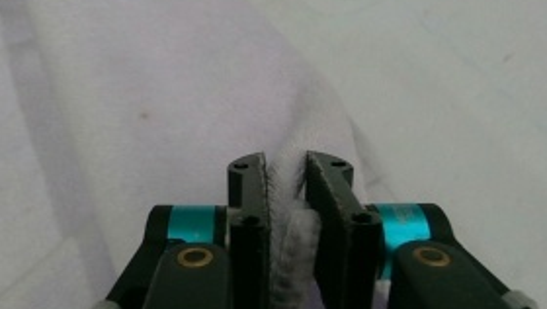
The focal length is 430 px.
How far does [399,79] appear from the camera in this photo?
170 millimetres

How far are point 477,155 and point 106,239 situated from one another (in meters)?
0.14

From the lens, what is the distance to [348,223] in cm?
7.8

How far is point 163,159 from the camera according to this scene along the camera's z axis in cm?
16.0

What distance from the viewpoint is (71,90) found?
0.18 metres

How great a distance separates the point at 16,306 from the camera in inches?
5.77

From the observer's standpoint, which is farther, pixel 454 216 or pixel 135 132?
pixel 135 132

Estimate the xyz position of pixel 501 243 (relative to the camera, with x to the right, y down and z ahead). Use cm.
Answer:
(7.1, 2.8, 13.8)

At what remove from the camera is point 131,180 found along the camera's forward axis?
157mm

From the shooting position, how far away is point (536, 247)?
13.7 cm

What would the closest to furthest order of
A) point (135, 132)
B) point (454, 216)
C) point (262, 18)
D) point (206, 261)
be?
point (206, 261) → point (454, 216) → point (135, 132) → point (262, 18)

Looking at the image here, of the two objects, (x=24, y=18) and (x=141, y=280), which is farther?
(x=24, y=18)

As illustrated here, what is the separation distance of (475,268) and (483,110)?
0.360ft

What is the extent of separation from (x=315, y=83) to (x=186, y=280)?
0.12 m

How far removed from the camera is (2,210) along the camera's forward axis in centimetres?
16.7

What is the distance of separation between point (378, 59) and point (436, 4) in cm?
3.7

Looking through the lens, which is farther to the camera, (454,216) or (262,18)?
(262,18)

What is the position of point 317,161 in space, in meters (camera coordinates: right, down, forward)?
(0.011, 0.002, 0.107)

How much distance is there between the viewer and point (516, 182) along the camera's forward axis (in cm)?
14.6

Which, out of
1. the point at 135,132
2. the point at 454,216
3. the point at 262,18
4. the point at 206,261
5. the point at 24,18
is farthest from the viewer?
the point at 24,18

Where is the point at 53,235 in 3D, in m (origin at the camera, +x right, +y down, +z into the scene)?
(-0.086, 0.032, 0.158)

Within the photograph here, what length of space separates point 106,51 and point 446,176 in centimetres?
15.1

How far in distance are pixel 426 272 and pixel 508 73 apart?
129 mm
